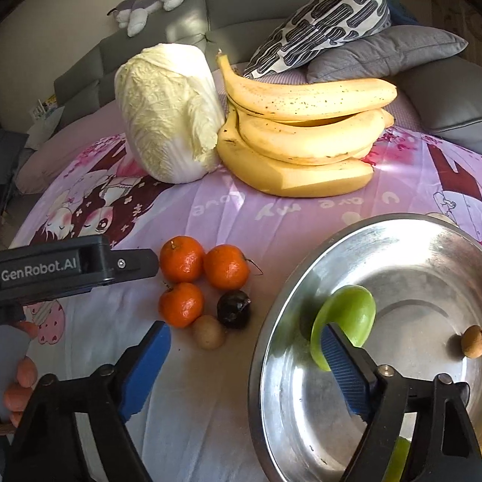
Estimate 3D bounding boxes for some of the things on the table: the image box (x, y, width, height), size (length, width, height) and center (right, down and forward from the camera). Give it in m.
1. dark purple fruit: [217, 290, 34, 39], [0.026, 0.022, 0.018], [-0.004, 0.050, 0.158] m

